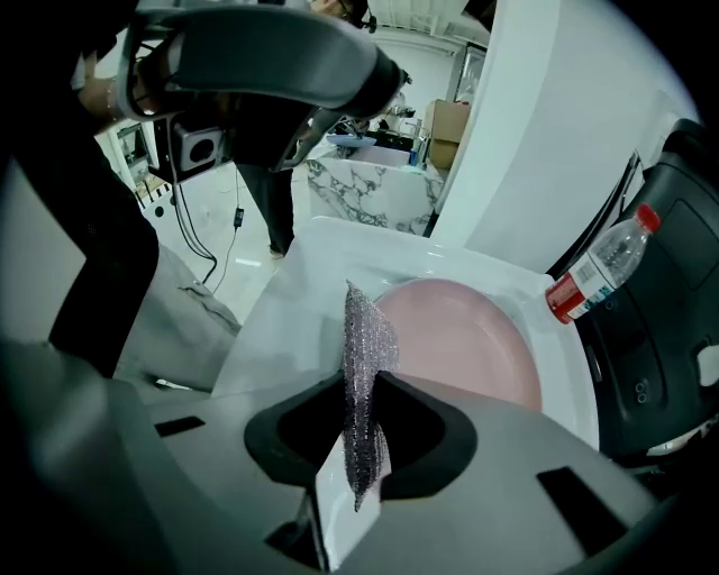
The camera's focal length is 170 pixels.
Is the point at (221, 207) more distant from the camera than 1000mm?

yes

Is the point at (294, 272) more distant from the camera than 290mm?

no

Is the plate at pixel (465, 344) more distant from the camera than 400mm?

no

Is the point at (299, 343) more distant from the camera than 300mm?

no

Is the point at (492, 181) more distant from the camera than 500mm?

no

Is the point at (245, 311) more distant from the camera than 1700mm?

no

